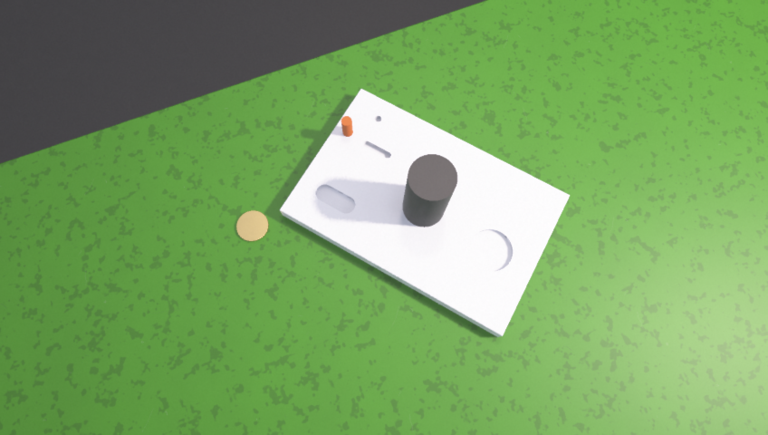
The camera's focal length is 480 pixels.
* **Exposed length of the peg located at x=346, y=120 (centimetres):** 1.8
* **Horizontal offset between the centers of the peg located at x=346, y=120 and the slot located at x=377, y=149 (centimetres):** 2.7
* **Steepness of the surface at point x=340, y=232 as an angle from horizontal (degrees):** 0
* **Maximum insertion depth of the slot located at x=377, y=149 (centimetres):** 0.5
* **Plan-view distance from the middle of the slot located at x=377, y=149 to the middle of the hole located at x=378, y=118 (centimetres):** 2.6
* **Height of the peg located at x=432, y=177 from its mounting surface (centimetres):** 5.8
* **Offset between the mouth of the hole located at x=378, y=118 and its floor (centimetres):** 0.4
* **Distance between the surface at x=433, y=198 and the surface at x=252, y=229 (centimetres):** 14.4
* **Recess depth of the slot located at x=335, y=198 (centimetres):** 0.4
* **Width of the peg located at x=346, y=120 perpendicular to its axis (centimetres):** 0.8
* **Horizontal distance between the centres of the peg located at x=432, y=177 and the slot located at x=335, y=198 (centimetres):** 6.5
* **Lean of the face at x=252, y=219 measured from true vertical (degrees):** 90
